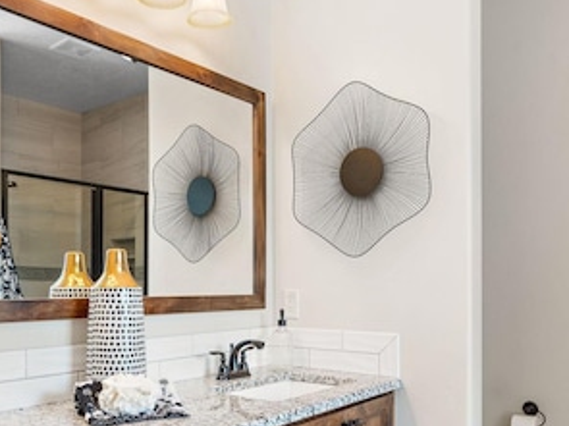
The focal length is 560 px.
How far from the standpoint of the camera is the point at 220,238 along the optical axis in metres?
2.20

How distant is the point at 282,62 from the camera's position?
251 centimetres

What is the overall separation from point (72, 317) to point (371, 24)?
5.09 feet

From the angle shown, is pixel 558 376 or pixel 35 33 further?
pixel 558 376

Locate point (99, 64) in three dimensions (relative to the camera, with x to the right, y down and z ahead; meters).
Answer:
(-0.60, -0.46, 1.82)

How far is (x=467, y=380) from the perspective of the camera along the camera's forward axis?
1.87 metres

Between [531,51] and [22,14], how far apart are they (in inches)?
93.6

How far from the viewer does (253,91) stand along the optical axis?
240 centimetres

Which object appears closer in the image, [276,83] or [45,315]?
[45,315]

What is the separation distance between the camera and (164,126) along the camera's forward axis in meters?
2.02

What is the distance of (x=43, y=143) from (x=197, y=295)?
0.77m

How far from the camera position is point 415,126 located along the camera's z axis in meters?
2.09

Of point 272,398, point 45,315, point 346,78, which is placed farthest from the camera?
point 346,78

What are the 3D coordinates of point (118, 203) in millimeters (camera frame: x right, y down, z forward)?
(-551, -25, 1831)

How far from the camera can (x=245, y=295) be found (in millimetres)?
2258

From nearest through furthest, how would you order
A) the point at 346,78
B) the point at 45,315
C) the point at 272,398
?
the point at 45,315, the point at 272,398, the point at 346,78

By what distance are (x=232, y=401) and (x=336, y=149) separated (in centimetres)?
112

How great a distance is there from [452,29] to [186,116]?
38.9 inches

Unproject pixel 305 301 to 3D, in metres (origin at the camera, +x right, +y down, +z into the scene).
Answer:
(0.08, 0.38, 2.31)

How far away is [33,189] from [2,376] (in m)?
0.53

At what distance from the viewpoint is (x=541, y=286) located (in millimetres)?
2749

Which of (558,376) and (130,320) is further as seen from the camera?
(558,376)

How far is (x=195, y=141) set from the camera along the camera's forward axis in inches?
84.3
